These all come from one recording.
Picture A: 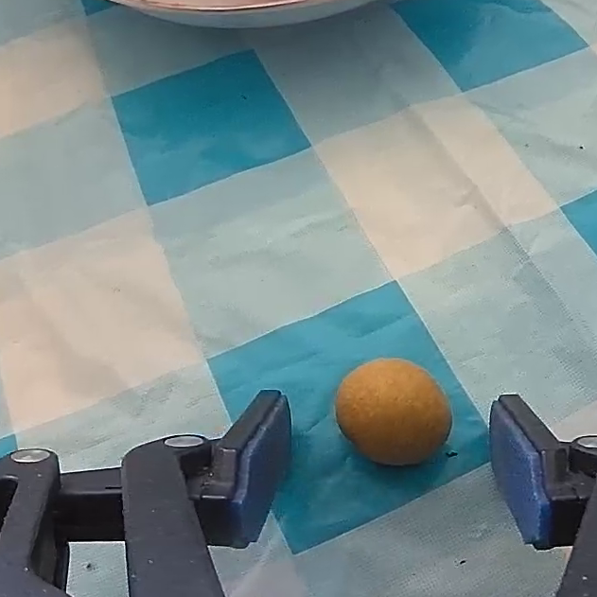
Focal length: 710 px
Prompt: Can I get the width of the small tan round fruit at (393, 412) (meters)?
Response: 0.024 meters

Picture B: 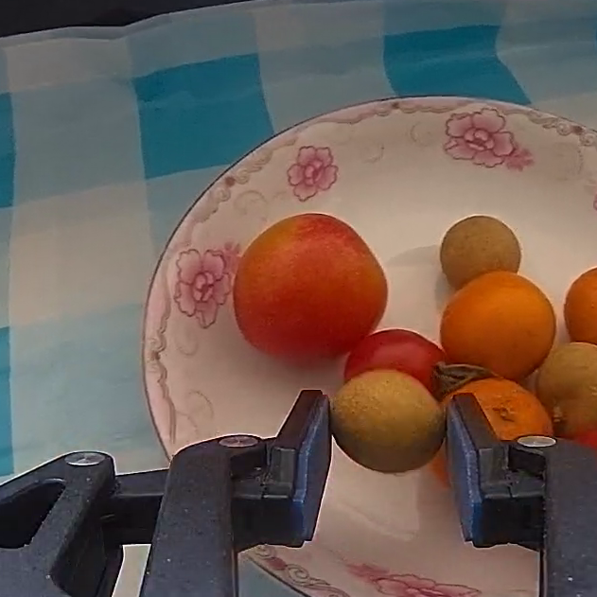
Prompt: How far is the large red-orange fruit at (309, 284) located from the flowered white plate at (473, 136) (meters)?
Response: 0.098 meters

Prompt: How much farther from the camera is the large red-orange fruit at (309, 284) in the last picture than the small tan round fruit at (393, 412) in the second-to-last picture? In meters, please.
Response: 0.043 meters

